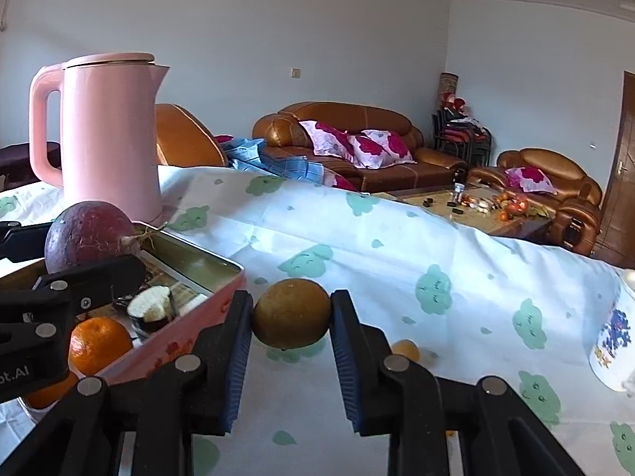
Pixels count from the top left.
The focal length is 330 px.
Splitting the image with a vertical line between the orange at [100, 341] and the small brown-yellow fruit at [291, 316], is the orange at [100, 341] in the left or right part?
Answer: Left
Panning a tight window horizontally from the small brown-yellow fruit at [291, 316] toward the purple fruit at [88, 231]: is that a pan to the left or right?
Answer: Left
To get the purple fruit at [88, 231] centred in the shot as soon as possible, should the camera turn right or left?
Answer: Left
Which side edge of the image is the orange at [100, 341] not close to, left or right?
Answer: Right
